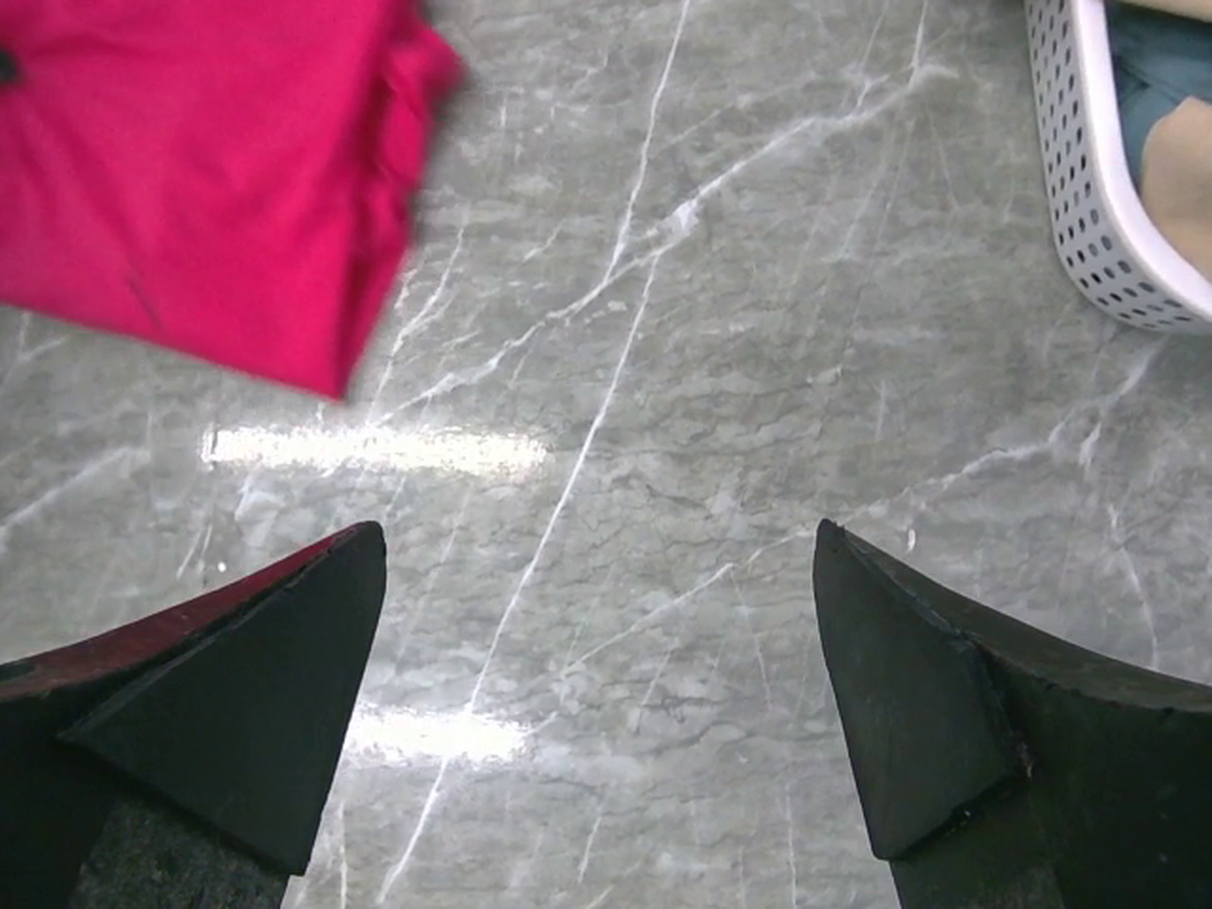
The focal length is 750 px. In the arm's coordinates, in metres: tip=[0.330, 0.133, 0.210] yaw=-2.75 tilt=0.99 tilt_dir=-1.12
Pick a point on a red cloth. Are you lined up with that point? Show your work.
Red cloth: at (213, 160)
Spot straight below the gripper: (651, 540)
Error right in the image ≈ -0.210 m
Error up in the image ≈ 0.183 m
Image right, in the arm's axes = (cos(yaw), sin(yaw)) = (cos(-2.75), sin(-2.75)) = (-0.924, -0.382)
Image up, in the arm's axes = (-sin(yaw), cos(yaw)) = (0.382, -0.924)
Move = error right · image right + error up · image up = -0.210 · (-0.924, -0.382) + 0.183 · (0.382, -0.924) = (0.264, -0.089) m
New position = tip + move = (0.330, 0.133) + (0.264, -0.089) = (0.594, 0.044) m
Distance to move = √(0.264² + (-0.089)²) = 0.279 m
Lined up (within 0.02 m)? 0.279 ≥ 0.02, so no
